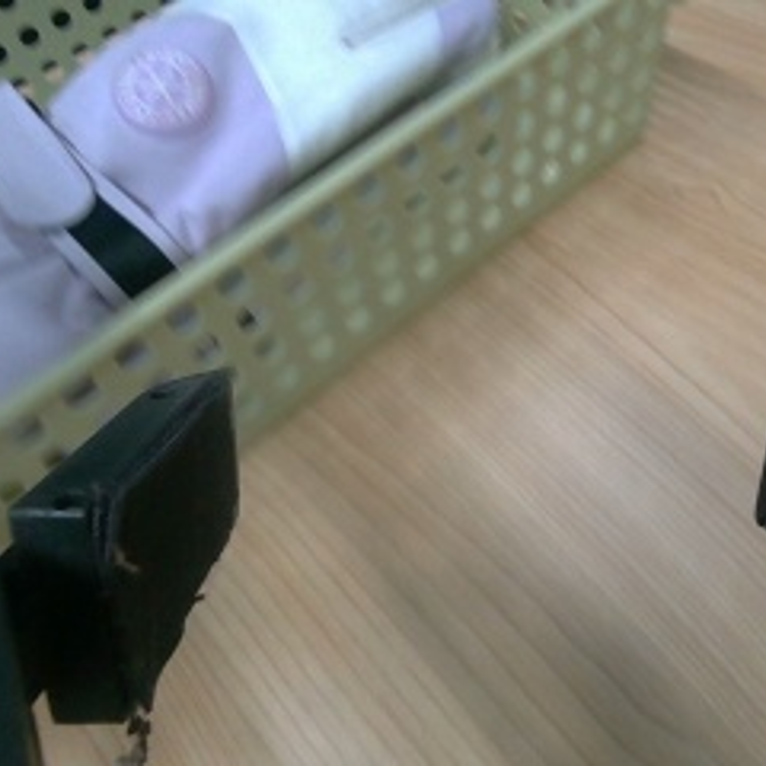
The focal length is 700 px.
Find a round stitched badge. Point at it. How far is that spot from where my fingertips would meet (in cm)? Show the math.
Where the fingertips would meet: at (484, 423), depth ~ 11.2 cm
Round stitched badge: at (164, 87), depth ~ 22.0 cm
Forward = object depth - fingertip depth = 22.0 - 11.2 = 10.8 cm
Right of the fingertips ~ -9.3 cm
Down from the fingertips ~ -10.0 cm
Total distance = sqrt(forward**2 + right**2 + down**2) = sqrt(10.8**2 + (-9.3)**2 + (-10.0)**2) = 17.4 cm
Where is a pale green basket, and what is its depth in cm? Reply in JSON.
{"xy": [359, 247], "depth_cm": 19.8}
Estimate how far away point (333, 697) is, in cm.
18.7
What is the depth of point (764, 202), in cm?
25.8
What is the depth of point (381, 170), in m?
0.184
